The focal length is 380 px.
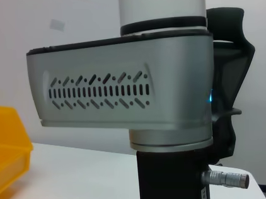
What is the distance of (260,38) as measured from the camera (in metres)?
2.560

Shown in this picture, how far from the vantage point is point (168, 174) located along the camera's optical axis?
0.239 m

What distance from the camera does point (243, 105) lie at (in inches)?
104.07

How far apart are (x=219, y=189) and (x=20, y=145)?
334 millimetres

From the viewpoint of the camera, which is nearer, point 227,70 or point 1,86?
point 1,86

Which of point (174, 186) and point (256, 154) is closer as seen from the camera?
point (174, 186)

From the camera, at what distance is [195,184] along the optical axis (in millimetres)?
241

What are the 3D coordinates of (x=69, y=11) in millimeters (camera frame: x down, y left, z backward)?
(-187, 135, -820)

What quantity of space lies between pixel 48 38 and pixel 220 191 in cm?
47.1

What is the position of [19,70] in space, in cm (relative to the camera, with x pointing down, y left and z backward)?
(-6.5, 25.0, -83.7)

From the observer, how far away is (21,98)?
846 mm

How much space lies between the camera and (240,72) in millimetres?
2228

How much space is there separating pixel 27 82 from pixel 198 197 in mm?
666

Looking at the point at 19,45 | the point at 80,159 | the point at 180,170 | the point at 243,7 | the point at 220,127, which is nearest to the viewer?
the point at 180,170

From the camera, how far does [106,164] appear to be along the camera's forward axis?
0.726 meters

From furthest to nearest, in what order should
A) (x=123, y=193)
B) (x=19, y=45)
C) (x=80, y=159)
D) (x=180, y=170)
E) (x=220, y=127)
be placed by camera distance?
(x=220, y=127), (x=19, y=45), (x=80, y=159), (x=123, y=193), (x=180, y=170)

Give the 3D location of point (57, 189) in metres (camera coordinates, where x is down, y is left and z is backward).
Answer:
(0.139, 0.115, -0.577)

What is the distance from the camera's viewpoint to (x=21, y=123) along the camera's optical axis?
0.578m

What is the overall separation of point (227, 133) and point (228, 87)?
304 millimetres

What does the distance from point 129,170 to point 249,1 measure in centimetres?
210.1

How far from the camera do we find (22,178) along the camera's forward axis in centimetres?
61.0

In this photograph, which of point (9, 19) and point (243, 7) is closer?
point (9, 19)

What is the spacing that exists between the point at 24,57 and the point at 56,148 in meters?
0.213
